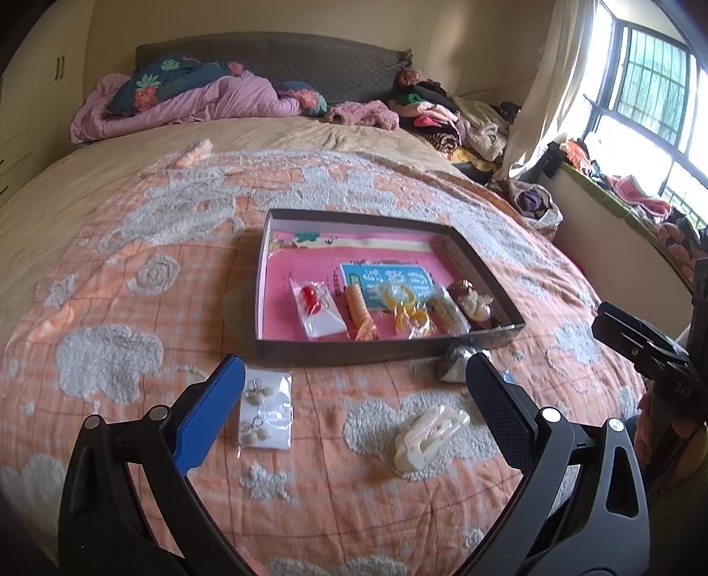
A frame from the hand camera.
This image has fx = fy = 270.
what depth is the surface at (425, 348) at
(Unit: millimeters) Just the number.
250
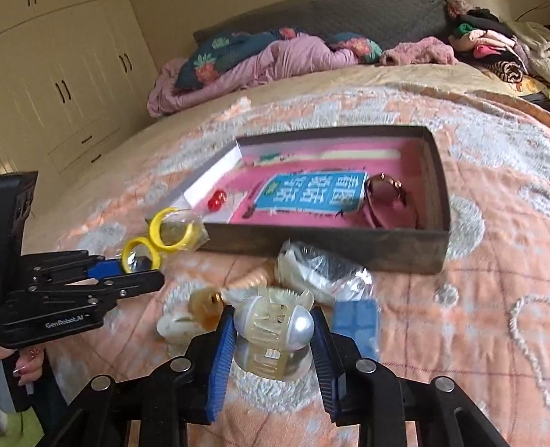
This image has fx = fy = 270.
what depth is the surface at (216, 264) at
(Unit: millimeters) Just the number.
248
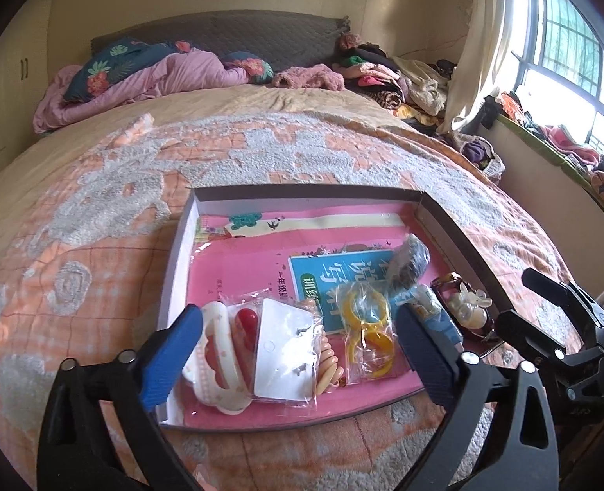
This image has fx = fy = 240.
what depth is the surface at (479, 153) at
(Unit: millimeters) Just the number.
1096
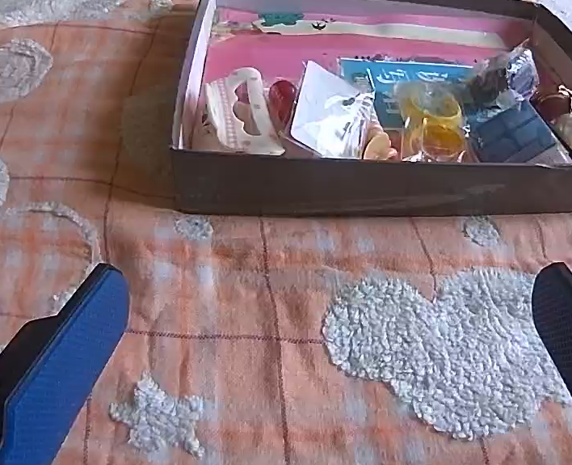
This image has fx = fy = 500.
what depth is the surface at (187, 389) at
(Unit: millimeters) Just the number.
186
